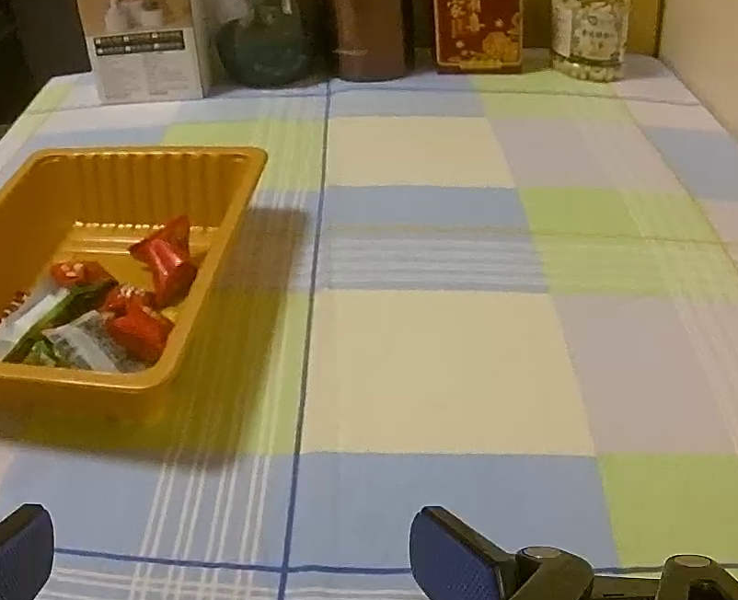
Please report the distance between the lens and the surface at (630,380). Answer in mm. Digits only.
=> 426
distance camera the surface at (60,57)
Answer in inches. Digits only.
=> 40.4
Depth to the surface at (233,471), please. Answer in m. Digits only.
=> 0.377
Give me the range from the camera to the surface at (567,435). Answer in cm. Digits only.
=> 39.4
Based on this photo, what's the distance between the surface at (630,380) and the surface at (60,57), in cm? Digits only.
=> 101.6
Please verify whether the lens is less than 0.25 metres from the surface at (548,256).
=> Nope.
